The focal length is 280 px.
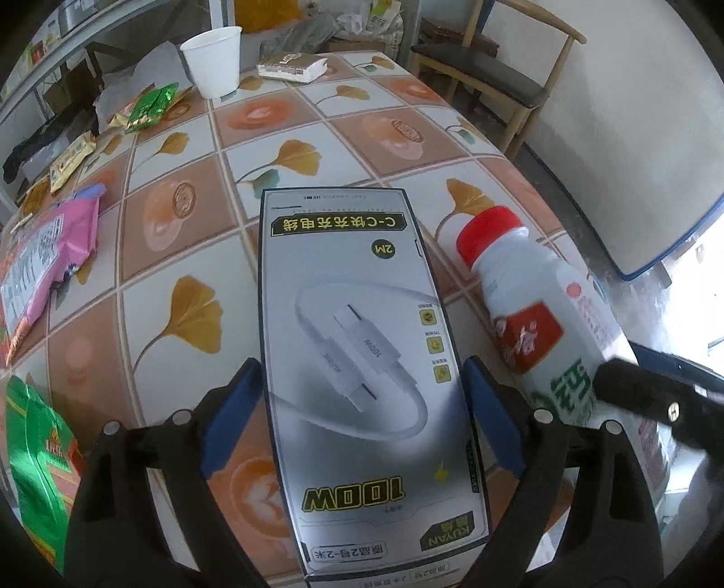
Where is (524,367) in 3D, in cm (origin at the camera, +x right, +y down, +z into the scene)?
(7.1, 3.5, 10.5)

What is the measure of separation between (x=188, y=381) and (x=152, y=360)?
0.028m

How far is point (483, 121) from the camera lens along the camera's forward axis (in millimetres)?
1148

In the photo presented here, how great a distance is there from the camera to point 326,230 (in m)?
0.125

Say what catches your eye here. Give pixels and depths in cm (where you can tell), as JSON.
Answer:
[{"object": "grey charging-cable box", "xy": [362, 371]}, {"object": "pink wrapper", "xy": [50, 249]}, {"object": "green snack bag", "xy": [39, 457]}, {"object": "white paper cup", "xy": [215, 61]}, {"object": "tiled tabletop", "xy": [290, 113], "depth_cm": 22.5}]

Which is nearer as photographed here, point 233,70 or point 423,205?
point 423,205

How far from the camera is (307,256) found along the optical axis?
11.8 centimetres

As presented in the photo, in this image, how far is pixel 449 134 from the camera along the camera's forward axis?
0.755 feet

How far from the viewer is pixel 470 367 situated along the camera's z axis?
0.102 metres

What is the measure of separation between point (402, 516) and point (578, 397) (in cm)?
8.3

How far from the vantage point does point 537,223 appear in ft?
0.617

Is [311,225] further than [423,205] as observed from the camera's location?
No

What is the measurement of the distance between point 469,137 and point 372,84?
0.140 meters

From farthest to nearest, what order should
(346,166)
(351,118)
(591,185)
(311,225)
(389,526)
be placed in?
(591,185) → (351,118) → (346,166) → (311,225) → (389,526)

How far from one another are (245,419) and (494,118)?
1.646 m

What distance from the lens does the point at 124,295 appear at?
0.130 metres

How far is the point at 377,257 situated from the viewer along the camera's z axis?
0.405 feet

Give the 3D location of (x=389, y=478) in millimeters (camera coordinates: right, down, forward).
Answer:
(9, 67, 80)
